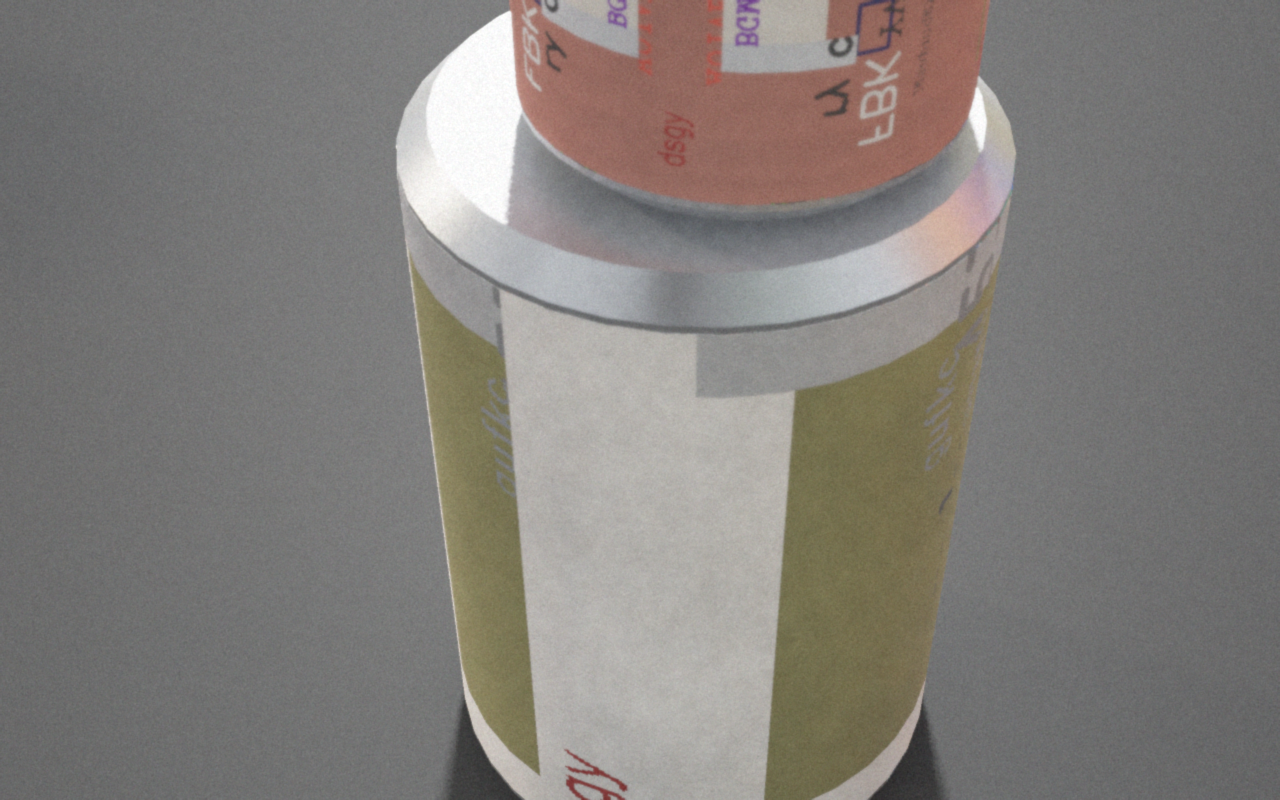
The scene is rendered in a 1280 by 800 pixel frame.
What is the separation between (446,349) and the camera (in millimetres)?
193

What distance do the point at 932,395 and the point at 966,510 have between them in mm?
110

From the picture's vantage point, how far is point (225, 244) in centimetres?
35.7

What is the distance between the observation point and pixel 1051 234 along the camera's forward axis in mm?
357

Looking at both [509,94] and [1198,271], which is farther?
[1198,271]

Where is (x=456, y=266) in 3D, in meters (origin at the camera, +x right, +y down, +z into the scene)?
(-0.020, -0.015, 0.180)

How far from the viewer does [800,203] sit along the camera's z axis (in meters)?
0.171

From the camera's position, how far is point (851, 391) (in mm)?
180

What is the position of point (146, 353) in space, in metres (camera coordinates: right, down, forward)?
(-0.100, -0.009, 0.330)

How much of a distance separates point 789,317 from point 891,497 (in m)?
0.037

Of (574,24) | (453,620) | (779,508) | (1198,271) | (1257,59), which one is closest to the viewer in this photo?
(574,24)

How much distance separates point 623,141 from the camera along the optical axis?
0.556 feet

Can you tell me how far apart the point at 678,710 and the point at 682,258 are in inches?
2.74

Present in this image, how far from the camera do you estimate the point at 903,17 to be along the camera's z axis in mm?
160

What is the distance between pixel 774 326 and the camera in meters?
0.170

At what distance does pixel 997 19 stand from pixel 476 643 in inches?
10.35

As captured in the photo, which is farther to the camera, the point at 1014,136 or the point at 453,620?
the point at 1014,136

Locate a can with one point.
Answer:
(690, 452)
